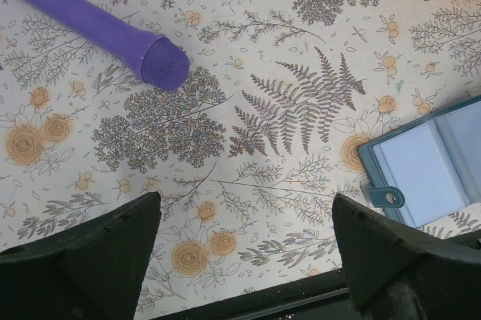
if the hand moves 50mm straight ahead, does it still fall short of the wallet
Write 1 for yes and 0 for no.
1
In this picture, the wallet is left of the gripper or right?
right
